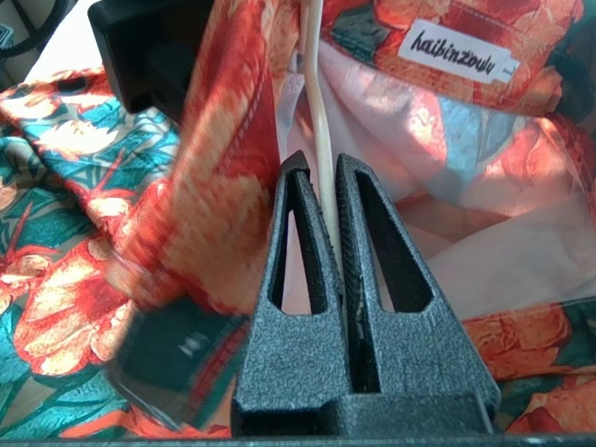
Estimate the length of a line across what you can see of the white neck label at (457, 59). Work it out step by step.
Actual span ≈ 1.4 cm
Edge pixels: (453, 74), (466, 34)
Apparent span = √((466 - 453)² + (74 - 34)²) = 42 px
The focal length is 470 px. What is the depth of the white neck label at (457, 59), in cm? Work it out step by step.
Distance from the camera = focal length × actual span / apparent span = 470 × 1.4 / 42 = 15.7 cm
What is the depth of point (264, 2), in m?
0.12
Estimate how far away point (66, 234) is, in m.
0.32
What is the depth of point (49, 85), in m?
0.46
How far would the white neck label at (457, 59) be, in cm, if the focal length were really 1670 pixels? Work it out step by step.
Distance from the camera = focal length × actual span / apparent span = 1670 × 1.4 / 42 = 55.7 cm
